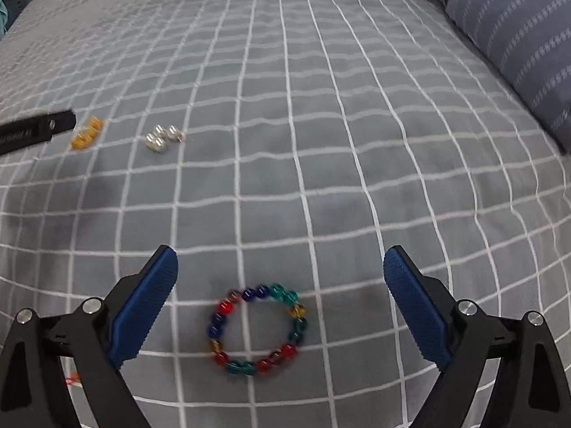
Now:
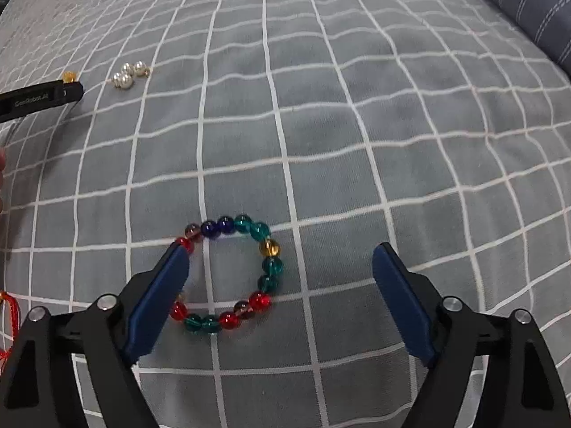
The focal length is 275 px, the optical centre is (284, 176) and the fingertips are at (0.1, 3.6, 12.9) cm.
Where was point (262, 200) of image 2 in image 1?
[292, 273]
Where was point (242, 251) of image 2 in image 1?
[275, 312]
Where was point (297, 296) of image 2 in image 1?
[318, 346]
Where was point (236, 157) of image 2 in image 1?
[270, 235]
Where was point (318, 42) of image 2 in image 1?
[338, 124]
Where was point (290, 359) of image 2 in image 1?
[312, 393]
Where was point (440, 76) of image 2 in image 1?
[441, 160]
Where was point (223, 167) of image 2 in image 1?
[259, 243]
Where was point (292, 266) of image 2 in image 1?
[315, 324]
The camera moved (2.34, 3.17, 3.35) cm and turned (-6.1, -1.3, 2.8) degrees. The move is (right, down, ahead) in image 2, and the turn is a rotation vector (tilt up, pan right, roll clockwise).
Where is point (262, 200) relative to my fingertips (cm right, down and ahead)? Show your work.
In image 1: (292, 273)
Lens distortion: too large to triangulate
Depth ~ 14.7 cm
Right of the camera = (x - centre x) * depth / focal length = (262 - 284) * 14.7 / 275 = -1.2 cm
Down from the camera = (y - centre y) * depth / focal length = (200 - 176) * 14.7 / 275 = 1.3 cm
From the fingertips = (right, down, depth) - fingertips = (-1.2, 1.3, 14.7) - (0.1, 3.6, 12.9) = (-1.3, -2.3, 1.8) cm
Between the fingers? no
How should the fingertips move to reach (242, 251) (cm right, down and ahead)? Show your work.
In image 1: (275, 312)
Lens distortion: significant, but it mostly cancels in the depth
Without the rotation = (275, 312) rotated by (6.1, 1.3, -2.8) degrees = (287, 277)
Shift in x = 287 - 242 = 45 px
Pixels from centre = 287 - 284 = 3 px
Depth = (focal length * move right - pixels from centre * move ahead) / shift = (275 * 2.34 - 3 * 3.35) / 45 = (643.5 - 10.05) / 45 = 633.45 / 45 = 14.1 cm
Right of the camera ~ -2.2 cm
Down from the camera ~ 4.0 cm
From the fingertips = (right, down, depth) - fingertips = (-2.2, 4.0, 14.1) - (0.1, 3.6, 12.9) = (-2.3, 0.4, 1.2) cm
Between the fingers? maybe
